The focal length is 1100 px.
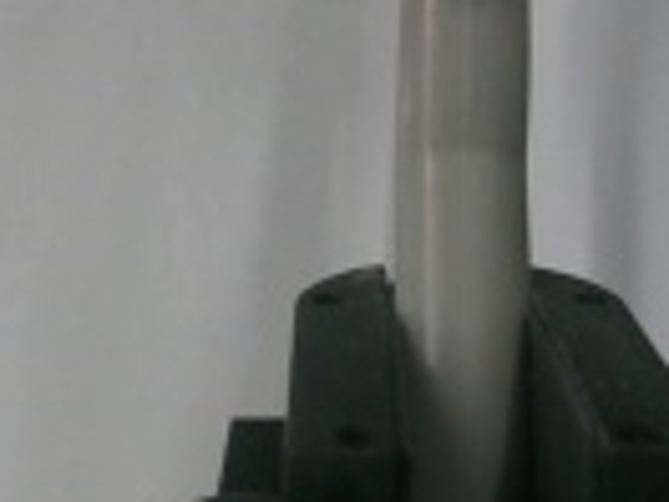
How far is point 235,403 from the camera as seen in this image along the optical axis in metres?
0.208

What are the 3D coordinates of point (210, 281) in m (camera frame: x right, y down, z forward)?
(-0.025, 0.006, 0.222)

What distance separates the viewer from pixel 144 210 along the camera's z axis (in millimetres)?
235

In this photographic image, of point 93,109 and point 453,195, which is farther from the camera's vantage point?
point 93,109

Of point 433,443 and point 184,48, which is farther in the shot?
point 184,48

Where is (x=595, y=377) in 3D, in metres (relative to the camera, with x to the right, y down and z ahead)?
(0.018, 0.009, 0.075)

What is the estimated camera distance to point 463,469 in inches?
3.23

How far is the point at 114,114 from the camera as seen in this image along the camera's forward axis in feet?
0.822

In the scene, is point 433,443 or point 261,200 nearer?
point 433,443

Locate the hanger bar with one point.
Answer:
[463, 159]

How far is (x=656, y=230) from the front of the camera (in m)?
0.196

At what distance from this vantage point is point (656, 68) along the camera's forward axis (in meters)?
0.211

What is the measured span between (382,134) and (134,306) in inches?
2.42

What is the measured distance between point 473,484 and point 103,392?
147 mm

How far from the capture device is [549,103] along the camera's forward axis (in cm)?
21.5

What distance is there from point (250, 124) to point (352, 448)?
17.2cm

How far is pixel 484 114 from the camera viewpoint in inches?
3.42

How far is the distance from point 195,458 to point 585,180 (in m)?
0.090
